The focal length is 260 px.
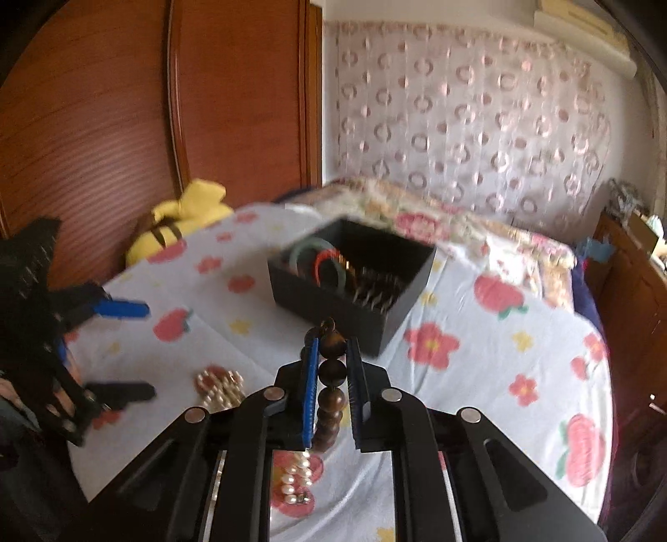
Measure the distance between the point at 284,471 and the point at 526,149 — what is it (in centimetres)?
209.5

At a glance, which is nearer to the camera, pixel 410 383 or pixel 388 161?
pixel 410 383

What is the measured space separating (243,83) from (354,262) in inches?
38.26

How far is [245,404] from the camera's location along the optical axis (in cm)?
7.2

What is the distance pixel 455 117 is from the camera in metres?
1.44

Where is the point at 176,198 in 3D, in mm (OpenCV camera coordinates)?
(-574, -305, 786)

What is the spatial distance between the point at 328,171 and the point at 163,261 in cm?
218.2

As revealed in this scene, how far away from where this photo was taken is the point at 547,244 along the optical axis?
90.5 centimetres

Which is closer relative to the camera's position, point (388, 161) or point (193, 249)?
point (193, 249)

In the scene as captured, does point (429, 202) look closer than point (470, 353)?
No

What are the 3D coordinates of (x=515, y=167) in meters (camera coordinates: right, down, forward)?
(1.333, -0.827, 1.381)

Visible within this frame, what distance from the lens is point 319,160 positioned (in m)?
2.21

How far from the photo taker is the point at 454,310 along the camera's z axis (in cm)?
26.2

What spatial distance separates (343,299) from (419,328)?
0.319 feet

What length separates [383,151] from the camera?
190.2 centimetres

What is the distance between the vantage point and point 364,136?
1.92m

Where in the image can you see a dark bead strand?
[332, 400]

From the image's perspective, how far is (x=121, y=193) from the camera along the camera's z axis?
1.928 feet
